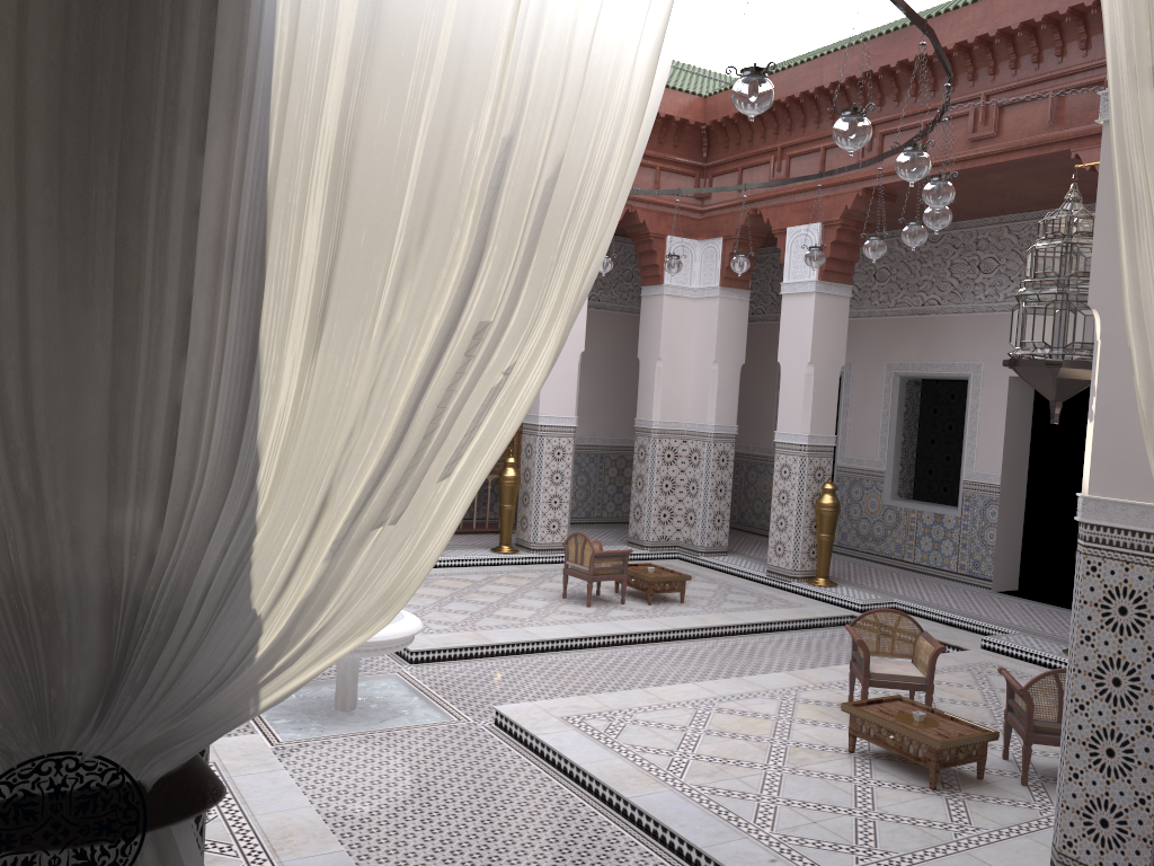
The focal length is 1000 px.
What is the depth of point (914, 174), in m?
3.068
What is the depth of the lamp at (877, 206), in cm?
342.1
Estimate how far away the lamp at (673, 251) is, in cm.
420.4
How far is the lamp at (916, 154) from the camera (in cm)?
223.4
